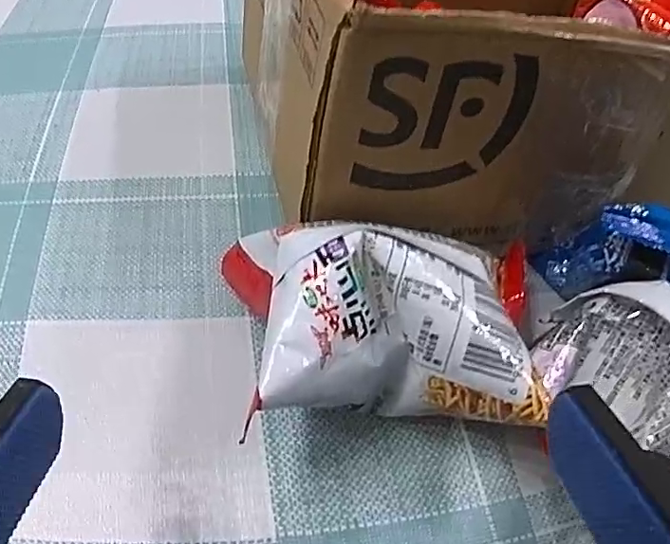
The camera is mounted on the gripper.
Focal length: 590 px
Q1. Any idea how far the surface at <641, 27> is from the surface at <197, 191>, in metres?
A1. Approximately 0.186 m.

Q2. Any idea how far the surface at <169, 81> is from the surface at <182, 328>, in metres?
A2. Approximately 0.156 m.

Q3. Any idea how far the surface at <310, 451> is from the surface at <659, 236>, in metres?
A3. Approximately 0.129 m.

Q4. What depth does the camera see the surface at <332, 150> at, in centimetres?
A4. Approximately 16.7 cm.

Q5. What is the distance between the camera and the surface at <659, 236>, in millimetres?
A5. Approximately 169 mm.

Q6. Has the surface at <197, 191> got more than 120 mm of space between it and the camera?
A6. Yes.

